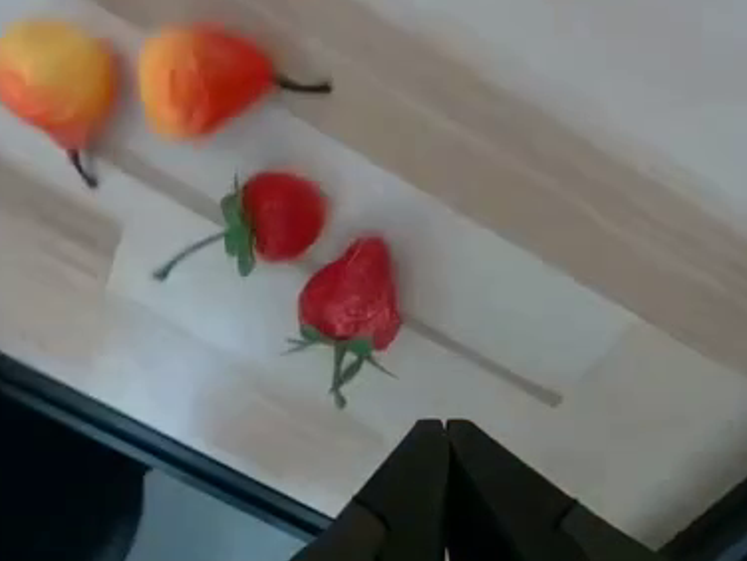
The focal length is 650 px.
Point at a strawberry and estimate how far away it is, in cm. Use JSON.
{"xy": [350, 313], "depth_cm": 18.7}
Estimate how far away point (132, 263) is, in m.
0.22
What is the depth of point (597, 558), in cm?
6.2
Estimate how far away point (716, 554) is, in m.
0.23
